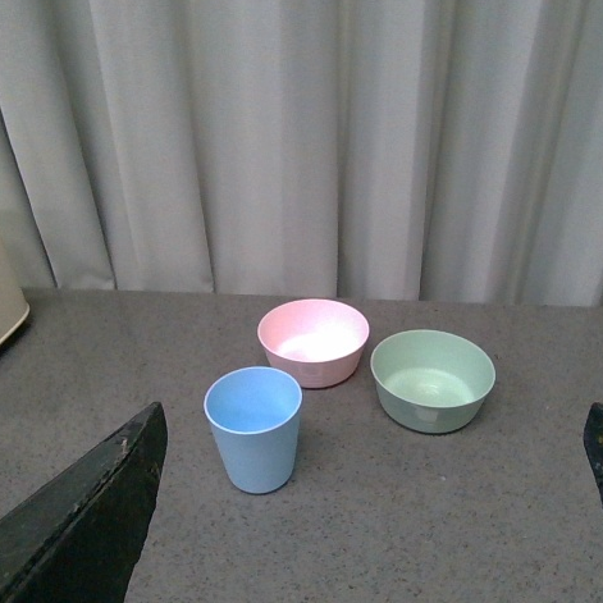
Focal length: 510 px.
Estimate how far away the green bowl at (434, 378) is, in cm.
51.9
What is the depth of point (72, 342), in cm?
61.5
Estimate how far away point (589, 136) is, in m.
0.603
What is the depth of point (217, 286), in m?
0.733
